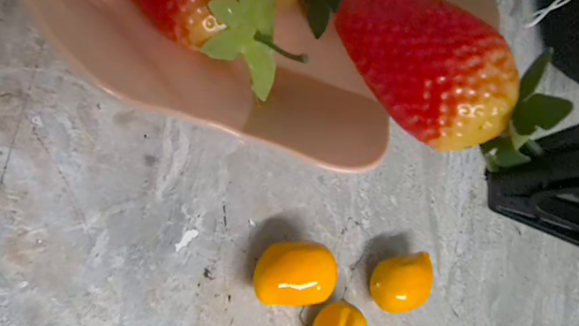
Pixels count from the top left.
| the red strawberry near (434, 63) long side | 6.1 cm |
